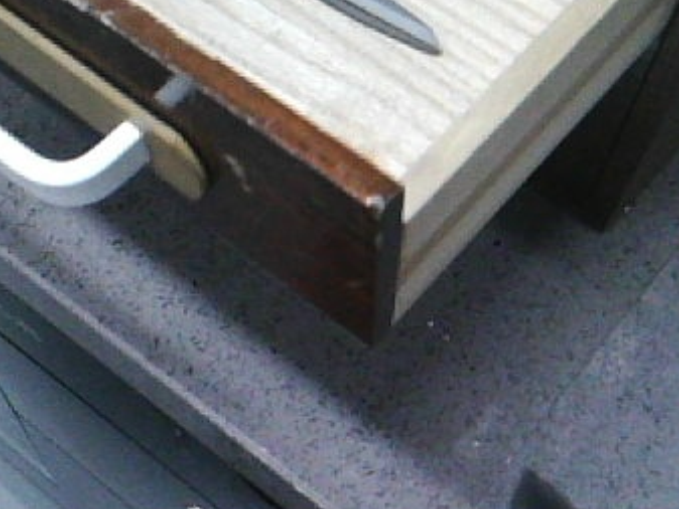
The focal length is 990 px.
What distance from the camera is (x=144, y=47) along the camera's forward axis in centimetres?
23.8

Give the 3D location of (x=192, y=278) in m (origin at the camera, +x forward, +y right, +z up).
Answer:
(0.414, -0.062, -0.010)

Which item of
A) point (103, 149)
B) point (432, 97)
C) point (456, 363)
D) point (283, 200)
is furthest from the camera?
point (456, 363)

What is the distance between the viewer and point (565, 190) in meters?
0.426

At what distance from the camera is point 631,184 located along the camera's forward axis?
1.343ft

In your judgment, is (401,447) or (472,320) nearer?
(401,447)

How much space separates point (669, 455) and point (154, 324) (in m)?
0.208

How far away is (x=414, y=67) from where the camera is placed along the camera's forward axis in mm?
326

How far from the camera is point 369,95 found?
31.9cm

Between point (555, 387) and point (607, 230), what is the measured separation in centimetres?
7.9

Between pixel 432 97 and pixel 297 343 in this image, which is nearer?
pixel 432 97

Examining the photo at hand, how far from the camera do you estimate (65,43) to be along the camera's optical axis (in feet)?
0.885

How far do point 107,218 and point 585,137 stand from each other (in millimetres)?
201

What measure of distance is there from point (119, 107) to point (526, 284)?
0.209m

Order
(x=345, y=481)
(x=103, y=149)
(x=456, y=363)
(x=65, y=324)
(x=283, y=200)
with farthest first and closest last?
(x=65, y=324) → (x=456, y=363) → (x=345, y=481) → (x=103, y=149) → (x=283, y=200)

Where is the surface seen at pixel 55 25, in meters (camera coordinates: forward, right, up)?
(0.264, -0.075, 0.060)

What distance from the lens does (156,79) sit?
0.245 m

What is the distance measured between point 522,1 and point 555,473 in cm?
17.1

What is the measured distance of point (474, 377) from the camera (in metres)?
0.392

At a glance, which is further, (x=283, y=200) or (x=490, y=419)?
(x=490, y=419)

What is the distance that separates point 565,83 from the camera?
27.7cm

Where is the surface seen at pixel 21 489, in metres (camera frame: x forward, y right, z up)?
(1.252, -0.410, -0.303)

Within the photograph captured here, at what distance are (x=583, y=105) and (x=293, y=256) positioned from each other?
0.356ft
